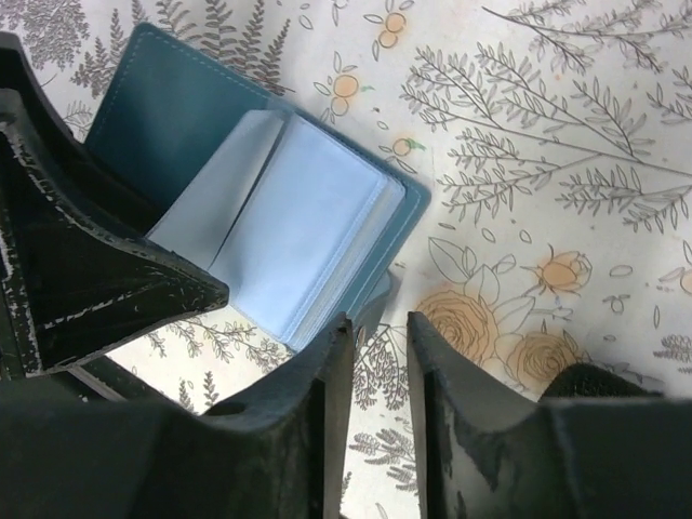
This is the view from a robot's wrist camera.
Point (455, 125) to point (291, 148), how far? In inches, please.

2.9

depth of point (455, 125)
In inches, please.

8.1

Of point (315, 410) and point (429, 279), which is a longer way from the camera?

point (429, 279)

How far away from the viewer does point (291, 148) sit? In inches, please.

8.3

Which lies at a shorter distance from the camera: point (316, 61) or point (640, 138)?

point (640, 138)

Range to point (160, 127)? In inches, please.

8.2

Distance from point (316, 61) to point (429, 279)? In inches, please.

4.8

